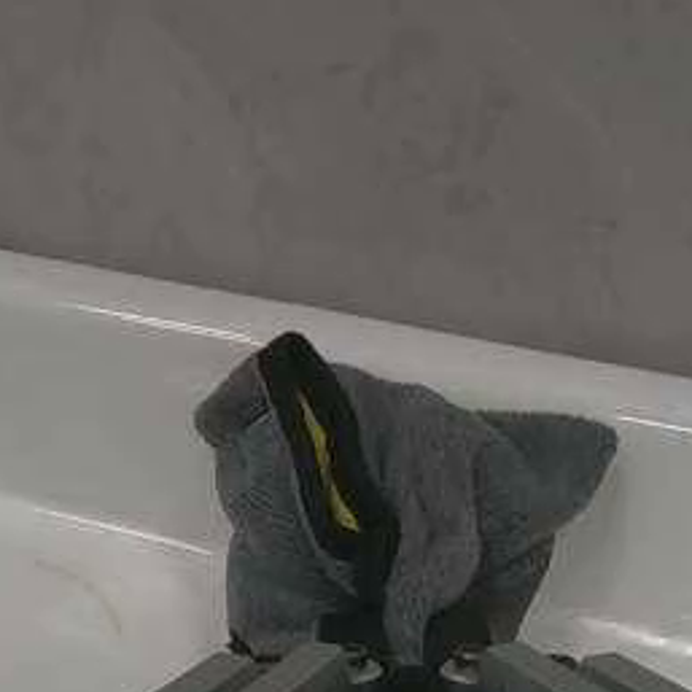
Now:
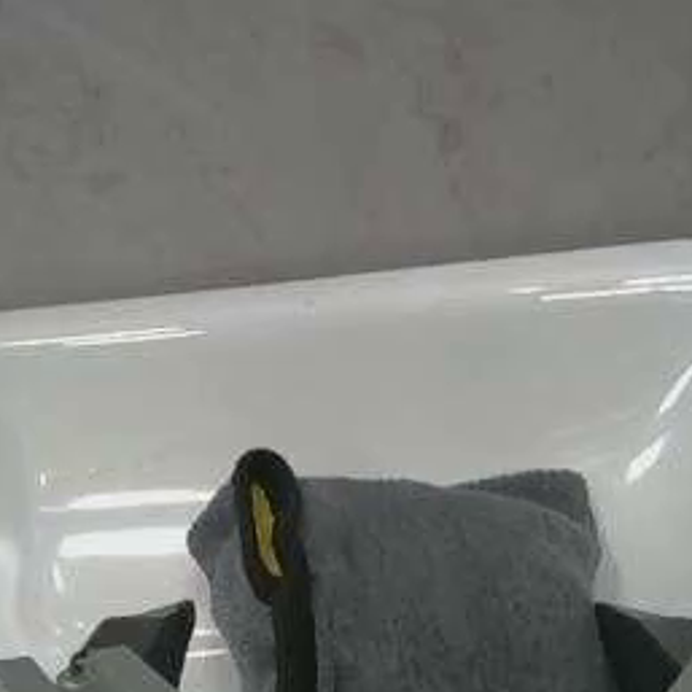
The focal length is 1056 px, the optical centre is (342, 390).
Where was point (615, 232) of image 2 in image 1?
out of view
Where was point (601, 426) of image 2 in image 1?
out of view
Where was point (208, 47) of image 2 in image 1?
[649, 87]
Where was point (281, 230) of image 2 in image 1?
[644, 308]
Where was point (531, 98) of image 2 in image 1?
out of view
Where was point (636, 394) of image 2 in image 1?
out of view
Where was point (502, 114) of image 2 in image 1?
out of view
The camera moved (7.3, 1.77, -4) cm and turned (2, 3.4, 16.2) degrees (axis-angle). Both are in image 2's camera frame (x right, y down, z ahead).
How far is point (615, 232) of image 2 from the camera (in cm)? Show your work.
In image 1: out of view, so can't triangulate
Estimated depth ≈ 31.7 cm
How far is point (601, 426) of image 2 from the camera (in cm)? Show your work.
In image 1: out of view, so can't triangulate
Estimated depth ≈ 29.5 cm
